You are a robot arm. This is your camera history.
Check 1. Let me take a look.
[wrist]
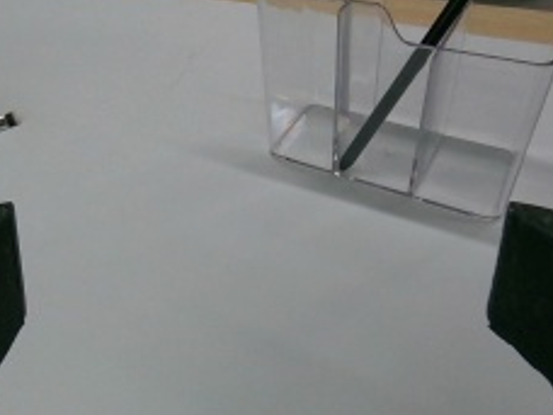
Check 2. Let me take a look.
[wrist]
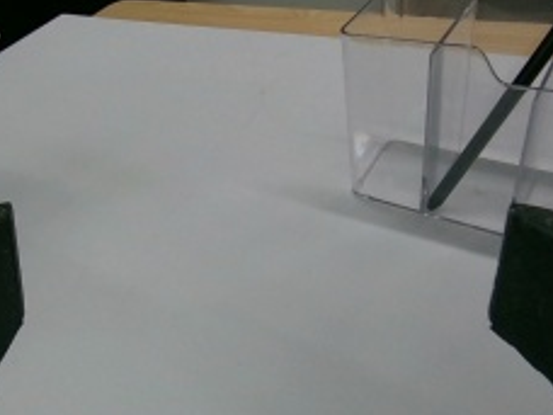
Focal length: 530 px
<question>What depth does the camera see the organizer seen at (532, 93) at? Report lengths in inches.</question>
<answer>9</answer>
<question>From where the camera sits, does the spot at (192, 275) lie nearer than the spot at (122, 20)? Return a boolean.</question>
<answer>true</answer>
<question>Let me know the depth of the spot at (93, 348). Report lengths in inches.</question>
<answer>10</answer>
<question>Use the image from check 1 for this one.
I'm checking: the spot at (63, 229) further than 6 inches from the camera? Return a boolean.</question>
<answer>true</answer>
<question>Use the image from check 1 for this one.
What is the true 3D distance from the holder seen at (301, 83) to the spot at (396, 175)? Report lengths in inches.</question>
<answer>3</answer>
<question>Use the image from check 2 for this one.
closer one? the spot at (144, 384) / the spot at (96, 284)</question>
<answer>spot at (144, 384)</answer>
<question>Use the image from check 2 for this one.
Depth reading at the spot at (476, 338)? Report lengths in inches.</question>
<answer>9</answer>
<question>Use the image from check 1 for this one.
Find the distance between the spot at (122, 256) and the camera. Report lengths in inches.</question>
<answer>10</answer>
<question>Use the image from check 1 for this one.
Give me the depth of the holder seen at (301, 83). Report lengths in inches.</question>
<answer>10</answer>
